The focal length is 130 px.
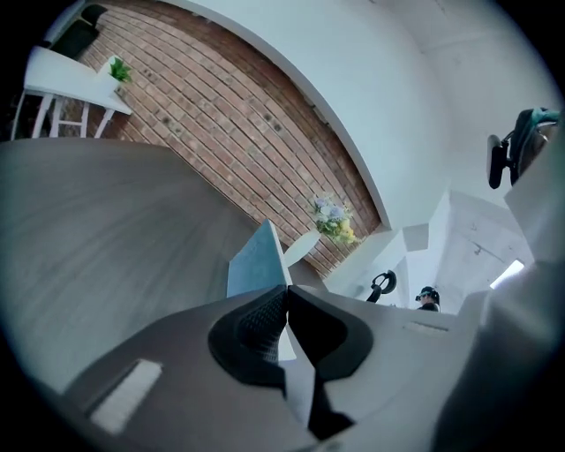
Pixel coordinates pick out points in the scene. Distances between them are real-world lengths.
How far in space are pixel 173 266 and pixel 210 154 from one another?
57.5 cm

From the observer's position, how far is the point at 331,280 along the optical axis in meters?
1.01

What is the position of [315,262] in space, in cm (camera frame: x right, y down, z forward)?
(23.8, 29.5, 97.2)

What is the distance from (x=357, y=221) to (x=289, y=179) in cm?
61.3

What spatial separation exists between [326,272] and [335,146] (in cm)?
92.7

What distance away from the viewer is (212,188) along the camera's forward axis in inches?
22.65

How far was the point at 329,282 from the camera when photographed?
1017 millimetres

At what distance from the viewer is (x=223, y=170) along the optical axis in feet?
1.95

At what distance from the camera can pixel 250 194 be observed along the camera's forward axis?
26.50 inches

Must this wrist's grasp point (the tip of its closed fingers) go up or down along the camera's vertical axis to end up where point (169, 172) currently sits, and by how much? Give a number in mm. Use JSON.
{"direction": "up", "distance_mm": 225}

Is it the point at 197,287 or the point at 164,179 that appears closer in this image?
the point at 197,287

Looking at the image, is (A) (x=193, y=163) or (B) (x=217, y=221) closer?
(B) (x=217, y=221)

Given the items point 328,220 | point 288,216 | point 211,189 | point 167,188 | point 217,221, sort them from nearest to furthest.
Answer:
point 167,188
point 217,221
point 328,220
point 211,189
point 288,216

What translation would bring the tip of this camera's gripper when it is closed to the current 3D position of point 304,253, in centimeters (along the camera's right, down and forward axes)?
(8.0, 7.9, 46.3)

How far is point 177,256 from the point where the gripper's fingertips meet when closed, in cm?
21.5

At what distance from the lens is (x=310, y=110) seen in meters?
0.57

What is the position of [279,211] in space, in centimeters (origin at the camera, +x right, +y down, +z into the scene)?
(-2.7, -7.0, 74.9)

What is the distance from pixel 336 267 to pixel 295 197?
718mm

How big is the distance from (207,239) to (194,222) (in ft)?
0.20

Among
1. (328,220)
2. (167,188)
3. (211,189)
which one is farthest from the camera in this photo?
(211,189)

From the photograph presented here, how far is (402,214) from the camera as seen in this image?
823 millimetres

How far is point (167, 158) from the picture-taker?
0.40 m

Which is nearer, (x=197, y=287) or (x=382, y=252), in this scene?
(x=197, y=287)

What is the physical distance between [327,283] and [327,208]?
79.3 cm

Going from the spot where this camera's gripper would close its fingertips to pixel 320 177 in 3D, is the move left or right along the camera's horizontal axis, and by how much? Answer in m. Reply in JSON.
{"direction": "right", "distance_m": 0.198}

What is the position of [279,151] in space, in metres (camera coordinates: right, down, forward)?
(-0.024, -0.367, 0.625)

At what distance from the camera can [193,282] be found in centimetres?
18.7
